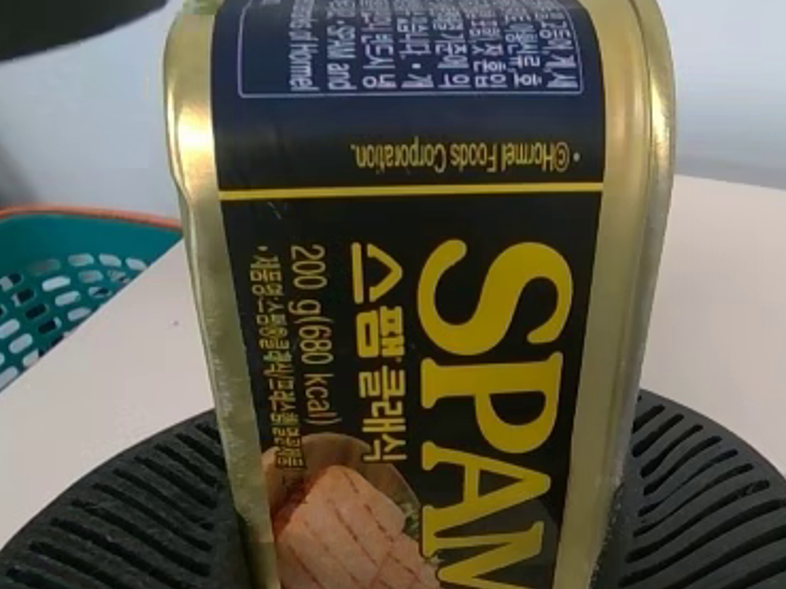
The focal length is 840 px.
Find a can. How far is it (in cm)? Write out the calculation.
Location: (417, 303)
Opposite edges: (198, 315), (652, 292)
Span in pixels = √((652 - 198)² + (315 - 292)²) = 455 px
True span ≈ 4.6 cm
Distance = focal length × true span / span in pixels = 840 × 4.6 / 455 = 8.5 cm
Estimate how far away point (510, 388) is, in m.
0.090
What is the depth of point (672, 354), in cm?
40.3
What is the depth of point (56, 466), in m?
0.449
